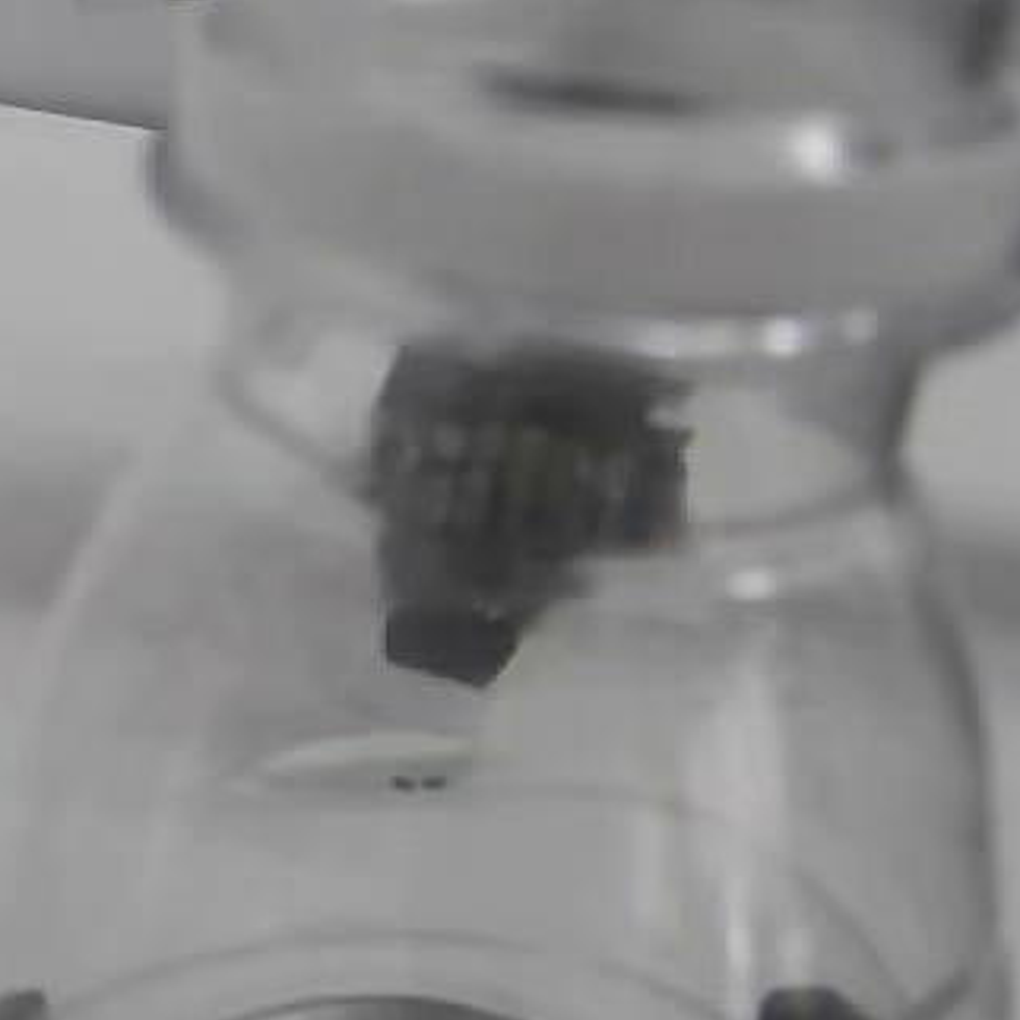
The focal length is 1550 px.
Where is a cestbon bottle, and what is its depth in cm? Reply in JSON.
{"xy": [467, 894], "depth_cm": 25.6}
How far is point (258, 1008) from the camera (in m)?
0.23
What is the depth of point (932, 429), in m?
0.46
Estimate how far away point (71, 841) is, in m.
0.26
